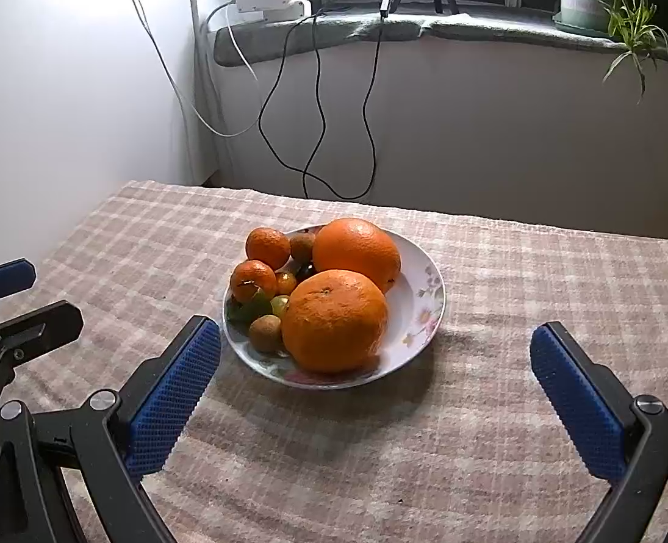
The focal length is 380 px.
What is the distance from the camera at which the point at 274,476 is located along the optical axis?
220mm

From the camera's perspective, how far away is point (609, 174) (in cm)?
55.9

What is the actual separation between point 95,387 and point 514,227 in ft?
1.505

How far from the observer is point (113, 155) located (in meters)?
0.538

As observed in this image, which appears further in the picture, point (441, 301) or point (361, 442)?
point (441, 301)

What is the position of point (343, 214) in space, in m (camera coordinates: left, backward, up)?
(-0.011, -0.438, 0.067)

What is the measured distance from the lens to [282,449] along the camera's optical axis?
0.769 feet

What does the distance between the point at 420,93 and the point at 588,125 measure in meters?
0.317

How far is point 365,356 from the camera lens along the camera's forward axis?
240mm

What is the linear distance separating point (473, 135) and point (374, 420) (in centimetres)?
54.7

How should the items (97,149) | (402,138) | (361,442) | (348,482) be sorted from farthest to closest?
(402,138)
(97,149)
(361,442)
(348,482)

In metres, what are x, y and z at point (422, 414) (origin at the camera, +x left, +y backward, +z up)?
(-0.059, -0.244, -0.101)

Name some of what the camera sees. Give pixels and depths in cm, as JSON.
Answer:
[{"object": "potted plant", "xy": [590, 0], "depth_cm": 40.3}, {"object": "table", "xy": [492, 440], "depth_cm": 21.9}, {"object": "brown kiwi-like fruit", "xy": [266, 332], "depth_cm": 26.3}, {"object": "white flowered plate", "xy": [427, 293], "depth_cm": 29.6}]

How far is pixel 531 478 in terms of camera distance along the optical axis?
192mm

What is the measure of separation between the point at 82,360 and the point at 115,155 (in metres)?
0.398

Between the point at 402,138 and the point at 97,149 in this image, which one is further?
the point at 402,138

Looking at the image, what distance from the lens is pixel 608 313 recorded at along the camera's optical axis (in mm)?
277

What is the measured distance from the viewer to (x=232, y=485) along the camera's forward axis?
0.214m
